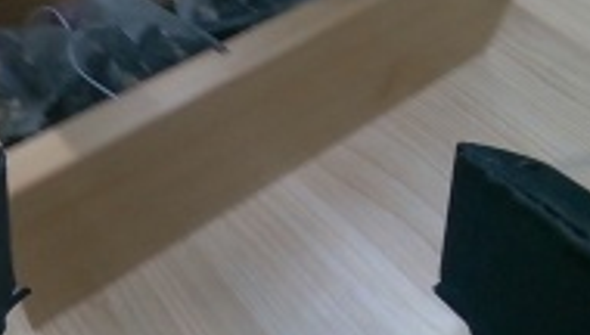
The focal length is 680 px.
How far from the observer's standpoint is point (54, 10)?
21.5cm

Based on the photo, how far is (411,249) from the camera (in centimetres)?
25.3

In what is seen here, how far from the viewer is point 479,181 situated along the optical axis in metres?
0.097

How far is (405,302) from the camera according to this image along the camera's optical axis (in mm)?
239

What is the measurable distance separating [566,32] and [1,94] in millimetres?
260

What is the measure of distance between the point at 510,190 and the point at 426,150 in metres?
0.192

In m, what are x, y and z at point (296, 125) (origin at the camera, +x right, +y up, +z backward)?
(0.000, 0.015, -0.240)

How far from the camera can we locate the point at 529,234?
88 mm

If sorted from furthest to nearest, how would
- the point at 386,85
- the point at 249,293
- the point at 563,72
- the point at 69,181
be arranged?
the point at 563,72 > the point at 386,85 > the point at 249,293 > the point at 69,181

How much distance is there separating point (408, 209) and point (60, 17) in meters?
0.144

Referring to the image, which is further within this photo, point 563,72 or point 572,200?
point 563,72

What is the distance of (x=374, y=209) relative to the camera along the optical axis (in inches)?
10.24

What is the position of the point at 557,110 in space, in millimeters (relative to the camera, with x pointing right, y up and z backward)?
(107, 24, -305)

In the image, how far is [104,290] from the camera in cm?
22.2

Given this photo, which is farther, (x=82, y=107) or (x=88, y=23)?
(x=88, y=23)

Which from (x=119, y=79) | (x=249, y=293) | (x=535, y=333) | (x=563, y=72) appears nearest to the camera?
(x=535, y=333)

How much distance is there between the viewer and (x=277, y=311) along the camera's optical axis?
229mm

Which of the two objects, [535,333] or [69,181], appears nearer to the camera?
[535,333]

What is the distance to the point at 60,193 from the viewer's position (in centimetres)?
16.9

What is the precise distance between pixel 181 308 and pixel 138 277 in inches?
0.73

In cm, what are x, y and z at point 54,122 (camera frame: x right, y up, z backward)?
(-6.7, 1.2, -17.9)

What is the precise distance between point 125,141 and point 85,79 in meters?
0.030

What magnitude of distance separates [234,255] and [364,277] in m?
0.045
